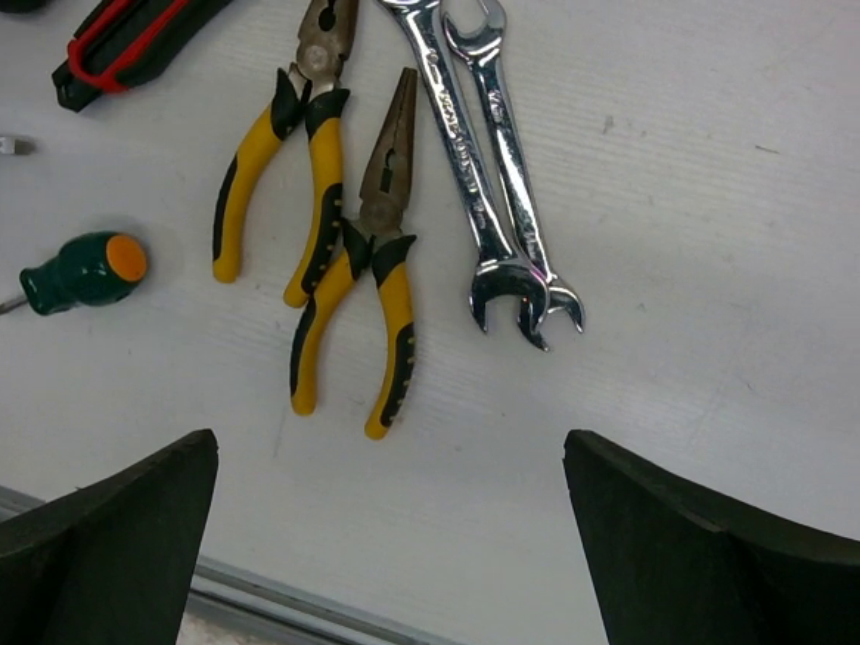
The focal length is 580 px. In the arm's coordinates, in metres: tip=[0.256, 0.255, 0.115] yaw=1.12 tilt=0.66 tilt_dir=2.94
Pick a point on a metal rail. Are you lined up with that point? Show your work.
Metal rail: at (357, 633)
Where the gripper would land if lowered vertically: (441, 353)
Gap right in the picture ≈ -0.046 m
Gap up in the picture ≈ -0.161 m
Picture right, in the arm's axes = (cos(yaw), sin(yaw)) = (cos(1.12), sin(1.12)) = (0.436, 0.900)
Picture up, in the arm's axes = (-sin(yaw), cos(yaw)) = (-0.900, 0.436)
Move = gap right · picture right + gap up · picture up = -0.046 · (0.436, 0.900) + (-0.161) · (-0.900, 0.436) = (0.125, -0.112) m
Goal = tip + move = (0.256, 0.255) + (0.125, -0.112) = (0.381, 0.143) m
Distance to move = √(0.125² + (-0.112)²) = 0.168 m
Lined up (within 0.02 m)? 0.168 ≥ 0.02, so no
